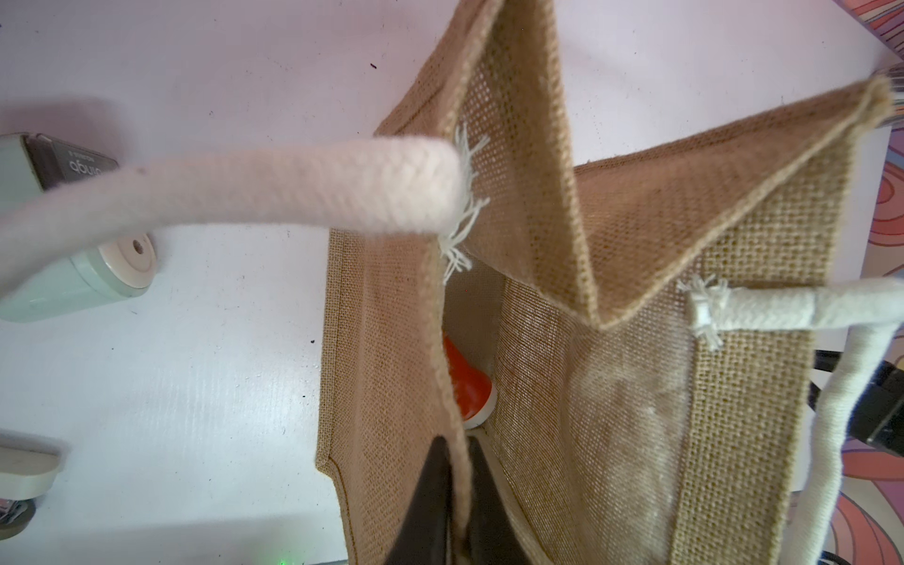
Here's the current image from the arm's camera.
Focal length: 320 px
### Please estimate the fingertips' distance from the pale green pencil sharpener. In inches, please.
~8.3 inches

